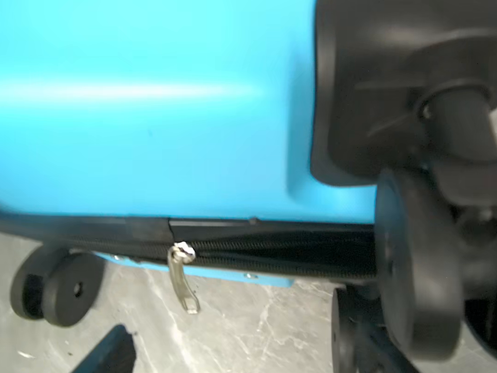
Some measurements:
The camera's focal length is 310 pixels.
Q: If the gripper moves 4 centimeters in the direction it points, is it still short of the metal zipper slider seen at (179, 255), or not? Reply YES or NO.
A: YES.
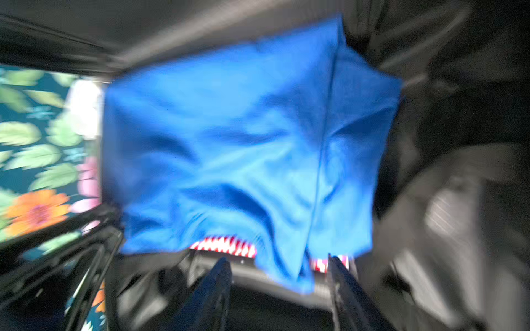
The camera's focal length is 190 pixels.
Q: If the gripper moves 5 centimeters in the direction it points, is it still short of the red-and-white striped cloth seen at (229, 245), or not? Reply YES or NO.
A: YES.
